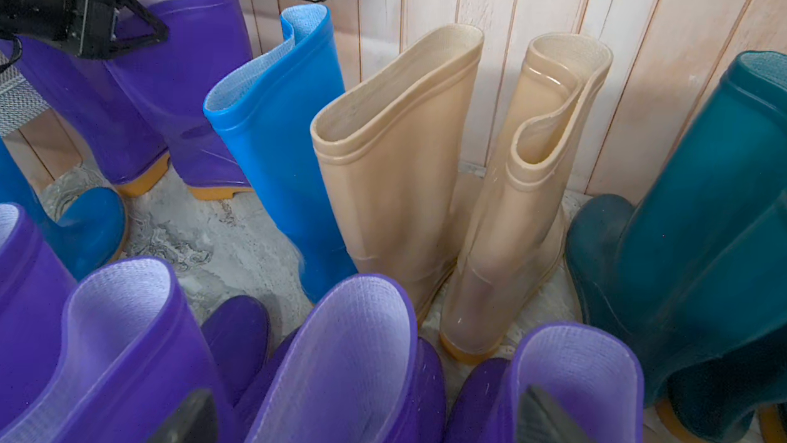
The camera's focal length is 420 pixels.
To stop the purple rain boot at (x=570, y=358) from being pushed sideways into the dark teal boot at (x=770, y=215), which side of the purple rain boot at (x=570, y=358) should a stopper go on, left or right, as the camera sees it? right
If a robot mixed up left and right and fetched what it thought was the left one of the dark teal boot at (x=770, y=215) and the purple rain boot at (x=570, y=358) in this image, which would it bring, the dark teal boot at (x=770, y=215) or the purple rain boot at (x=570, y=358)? the dark teal boot
